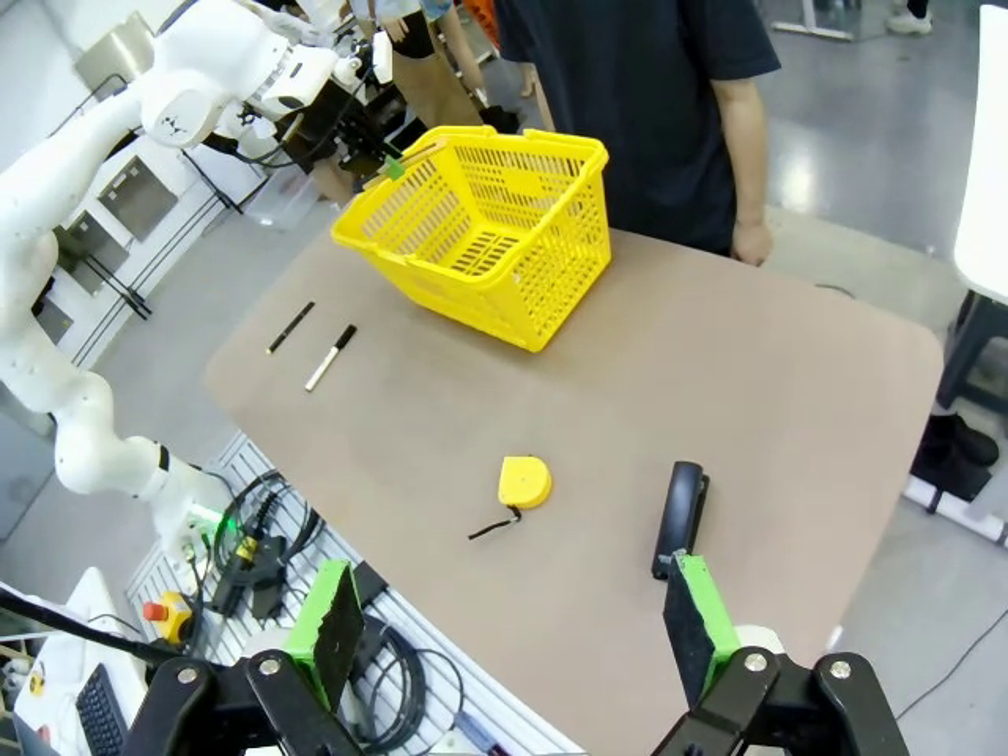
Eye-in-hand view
Prompt: The tape measure — how wide is it in reality?
A. 3.1 centimetres
B. 6.2 centimetres
Response: B. 6.2 centimetres

Prompt: what is distance of the tape measure to the camera
A. 64.1 centimetres
B. 101.8 centimetres
Response: A. 64.1 centimetres

